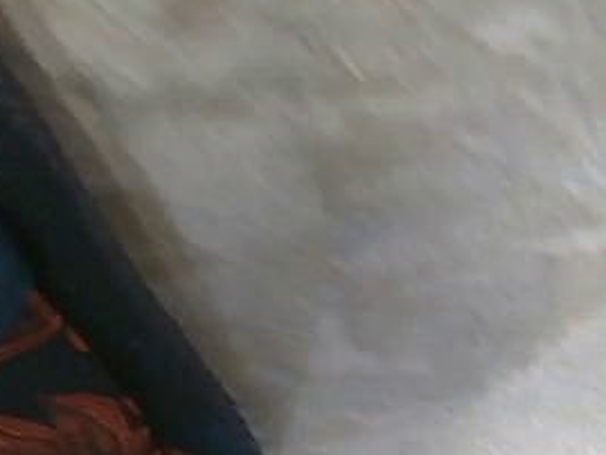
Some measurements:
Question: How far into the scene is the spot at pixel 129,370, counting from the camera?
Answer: 9.0 centimetres.

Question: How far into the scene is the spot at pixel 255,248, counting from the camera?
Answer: 8.8 centimetres.

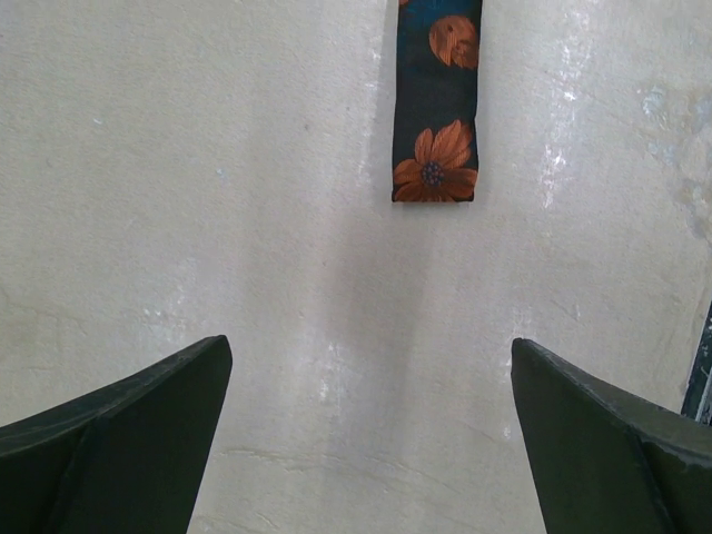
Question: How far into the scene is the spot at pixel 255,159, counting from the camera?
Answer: 22.0 centimetres.

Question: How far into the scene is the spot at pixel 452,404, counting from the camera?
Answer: 22.9 centimetres.

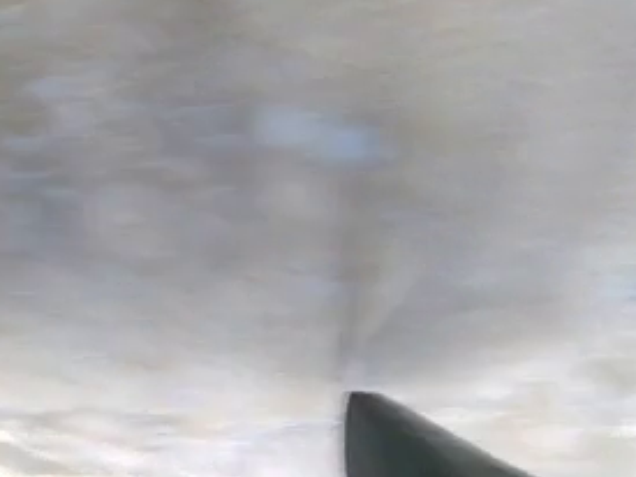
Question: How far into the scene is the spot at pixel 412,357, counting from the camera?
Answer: 16.2 centimetres.

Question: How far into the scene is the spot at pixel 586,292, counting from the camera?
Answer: 15.1 centimetres.

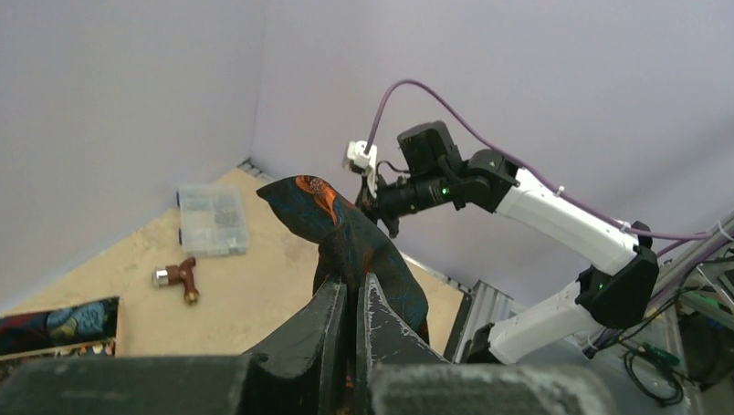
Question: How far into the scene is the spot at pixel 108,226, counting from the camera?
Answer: 77.7 centimetres.

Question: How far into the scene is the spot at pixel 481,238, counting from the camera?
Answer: 95.7 centimetres.

